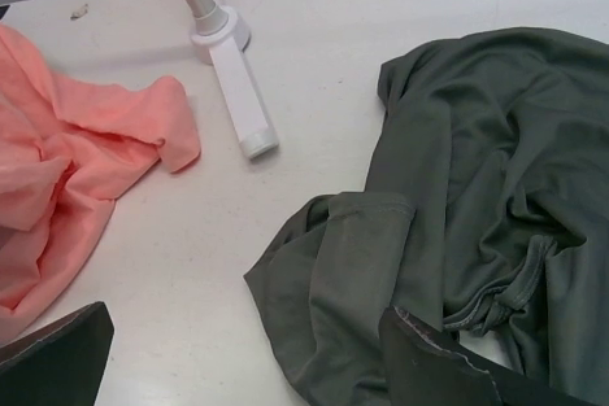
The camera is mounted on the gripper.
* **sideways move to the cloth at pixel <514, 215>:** 6.4 inches to the right.
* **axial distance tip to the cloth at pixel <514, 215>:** 5.6 inches.
